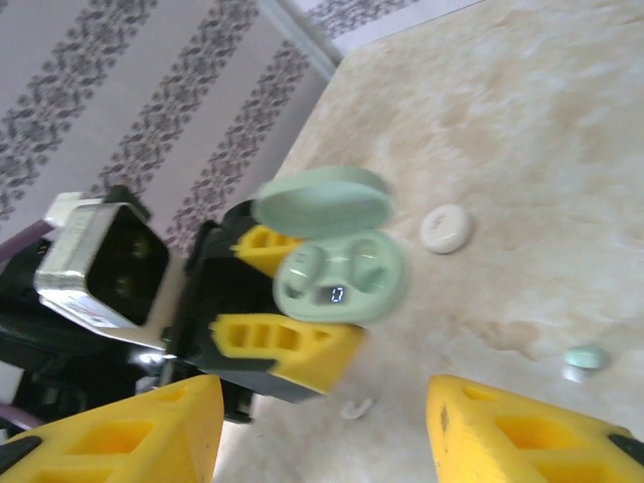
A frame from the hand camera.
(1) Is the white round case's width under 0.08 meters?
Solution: Yes
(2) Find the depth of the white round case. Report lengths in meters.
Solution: 0.366 meters
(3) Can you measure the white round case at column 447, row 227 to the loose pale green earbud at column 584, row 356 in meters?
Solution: 0.153 meters
